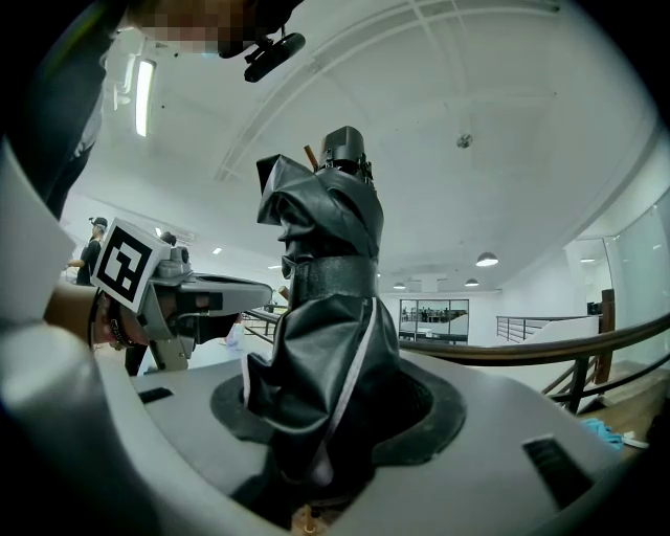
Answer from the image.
1. Can you tell how far the point at 267,342 is from the camera? No need to be exact. Reply in plain English.
It's roughly 1.2 meters from the lens.
2. Is the point at 447,168 further back in the scene than the point at 213,217? (yes/no)
No.
3. I'm trying to figure out if the point at 451,257 or the point at 223,302 is closer to the camera. Which? Reply in plain English.
Should be the point at 223,302.
4. Give me the depth of the point at 208,193. No need to be exact. Reply in plain English.
It's 3.0 meters away.
5. Tell me the distance between the point at 451,257 and the point at 267,342. No need to be exact. Reply in plain English.
Somewhere around 6.1 meters.
6. Is the point at 286,140 less than 3.6 meters out from the lens? (yes/no)
Yes.
7. The point at 213,217 and the point at 286,140: distance? No need to be exact. Reply in plain English.
approx 3.4 meters
8. Can you estimate how far the point at 223,302 is from the point at 447,168? No need to be exact. Reply in plain English.
Around 3.4 meters.
